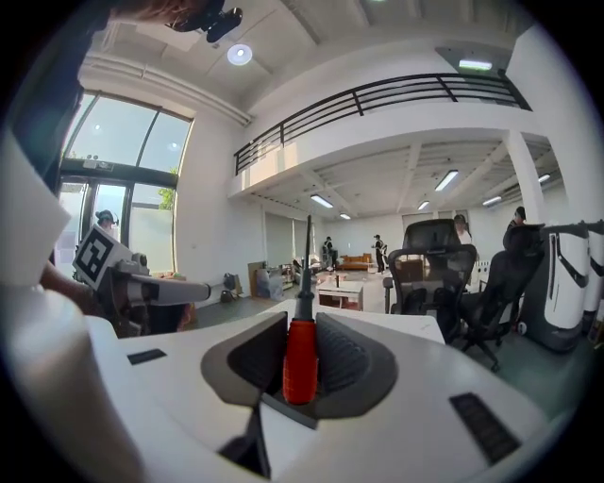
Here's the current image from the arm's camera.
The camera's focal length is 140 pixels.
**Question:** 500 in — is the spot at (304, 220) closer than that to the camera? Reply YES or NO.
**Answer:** YES.

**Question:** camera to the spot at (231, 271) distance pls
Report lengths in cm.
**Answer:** 328.2 cm.

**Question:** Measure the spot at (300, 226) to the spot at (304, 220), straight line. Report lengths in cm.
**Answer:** 38.3 cm.

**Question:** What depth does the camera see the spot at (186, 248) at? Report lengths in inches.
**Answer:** 96.6 in.

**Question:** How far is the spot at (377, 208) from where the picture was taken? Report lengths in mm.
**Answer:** 5648 mm.

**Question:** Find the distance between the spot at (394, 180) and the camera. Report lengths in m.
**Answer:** 3.163 m.

